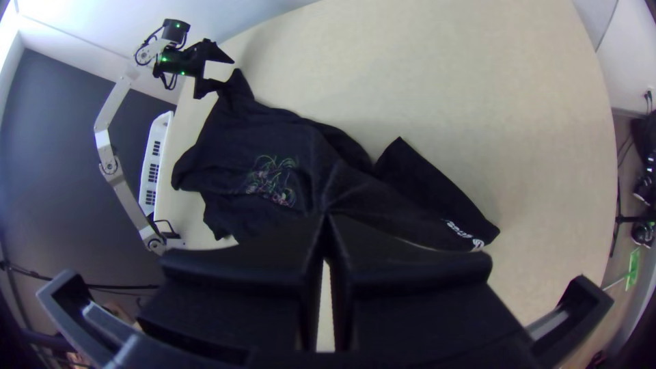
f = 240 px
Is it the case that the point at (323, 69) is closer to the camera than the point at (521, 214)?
Nope.

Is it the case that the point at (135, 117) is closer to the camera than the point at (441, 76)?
Nope.

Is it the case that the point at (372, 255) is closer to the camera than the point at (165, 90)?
Yep.

